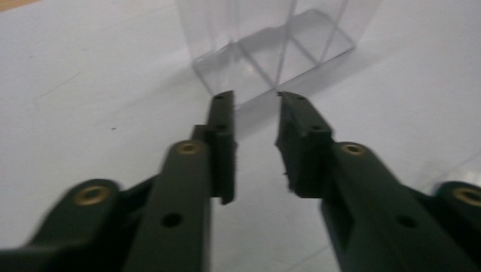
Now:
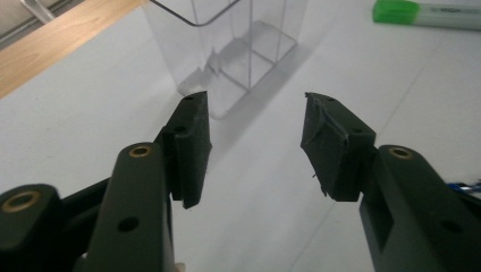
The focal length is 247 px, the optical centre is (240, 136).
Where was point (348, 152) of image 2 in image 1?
on the gripper
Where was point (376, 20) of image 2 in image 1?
out of view
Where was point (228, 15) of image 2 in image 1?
out of view
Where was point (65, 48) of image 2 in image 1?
out of view
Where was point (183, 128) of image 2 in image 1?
on the gripper
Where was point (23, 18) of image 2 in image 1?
out of view
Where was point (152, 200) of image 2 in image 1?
on the gripper
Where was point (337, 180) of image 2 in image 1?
on the gripper
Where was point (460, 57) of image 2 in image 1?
out of view
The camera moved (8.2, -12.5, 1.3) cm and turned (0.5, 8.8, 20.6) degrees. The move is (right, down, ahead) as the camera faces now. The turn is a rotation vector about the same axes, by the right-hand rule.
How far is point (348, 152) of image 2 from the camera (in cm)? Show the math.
Match in image 1: it moves with the camera, so can't triangulate
Estimated depth ≈ 8.3 cm
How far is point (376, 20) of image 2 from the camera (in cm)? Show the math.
Match in image 1: out of view, so can't triangulate
Estimated depth ≈ 26.9 cm
